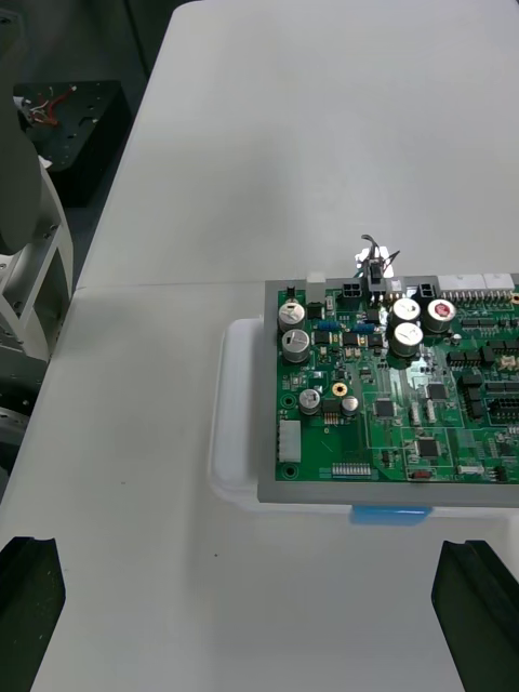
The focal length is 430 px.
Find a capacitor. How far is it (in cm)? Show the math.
Location: (294, 344)
Opposite edges: (296, 329), (296, 362)
Apparent span = 362 - 329 = 33 px
Physical span ≈ 2.2 cm
Depth = focal length · physical span / apparent span = 430 · 2.2 / 33 = 28.7 cm
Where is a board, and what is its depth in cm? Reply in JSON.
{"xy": [426, 418], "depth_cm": 25.7}
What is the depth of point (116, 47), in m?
2.683
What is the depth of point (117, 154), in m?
2.019
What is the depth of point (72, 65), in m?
2.621
